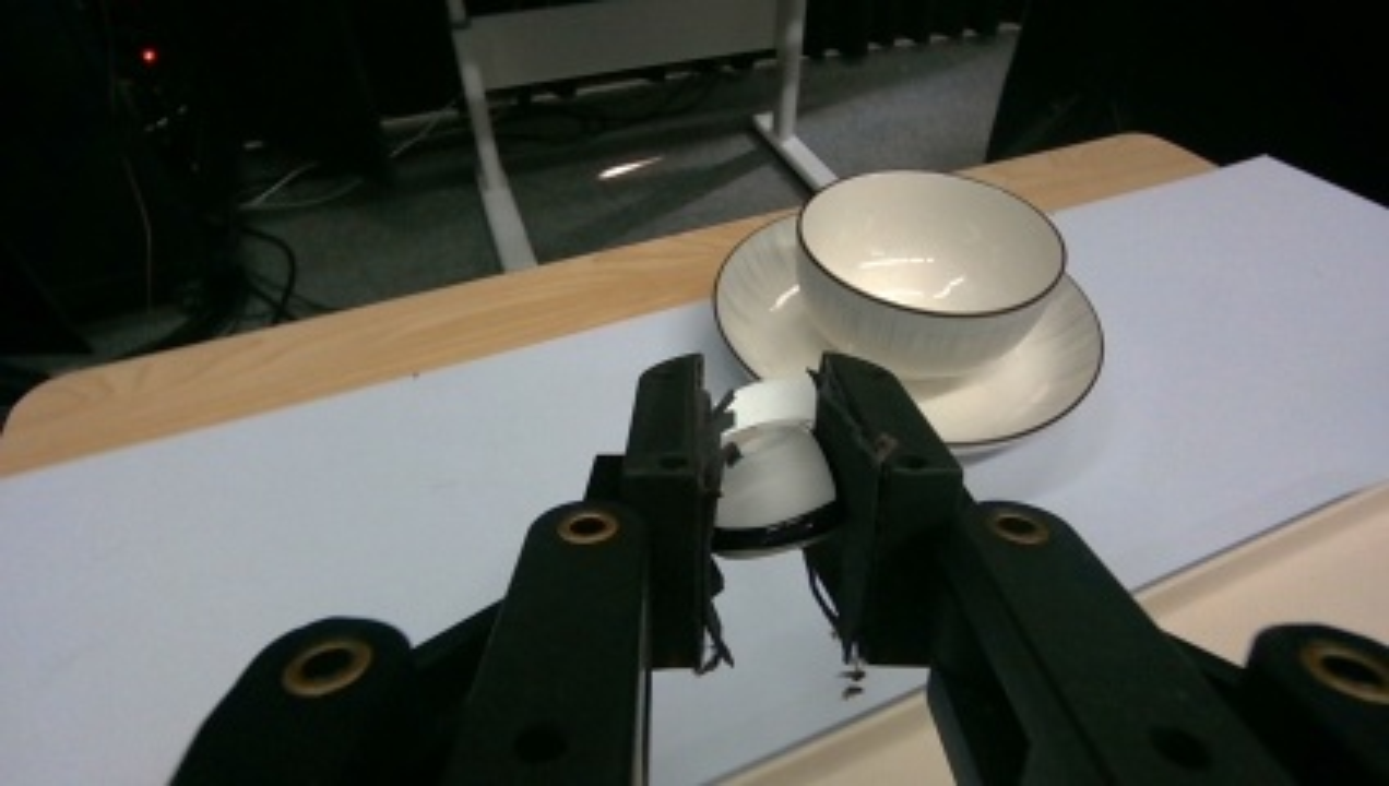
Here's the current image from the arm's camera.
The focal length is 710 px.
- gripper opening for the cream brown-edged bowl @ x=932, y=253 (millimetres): 110
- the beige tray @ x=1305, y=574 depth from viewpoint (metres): 0.269
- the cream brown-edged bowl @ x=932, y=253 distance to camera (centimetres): 35.4
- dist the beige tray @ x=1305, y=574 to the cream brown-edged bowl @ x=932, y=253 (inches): 7.8
